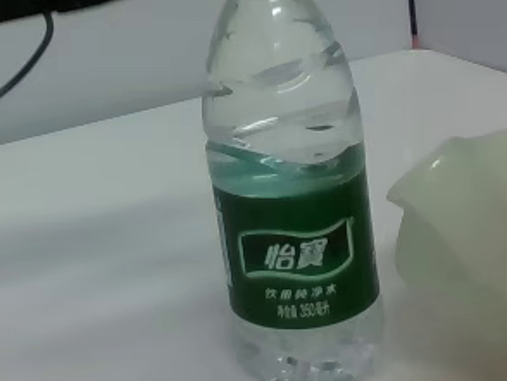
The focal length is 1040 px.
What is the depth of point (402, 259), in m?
0.401
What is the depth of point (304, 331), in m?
0.394
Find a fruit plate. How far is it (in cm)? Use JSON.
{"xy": [492, 204], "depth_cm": 46.1}
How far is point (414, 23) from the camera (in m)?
0.877
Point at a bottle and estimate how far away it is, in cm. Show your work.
Position in the image: (281, 109)
Edges: (209, 161), (362, 145)
Span in the image = sqrt((362 - 209)**2 + (161 - 145)**2) = 154 px
Real span ~ 5.8 cm
Depth = focal length * real span / span in the image = 1040 * 5.8 / 154 = 39.2 cm
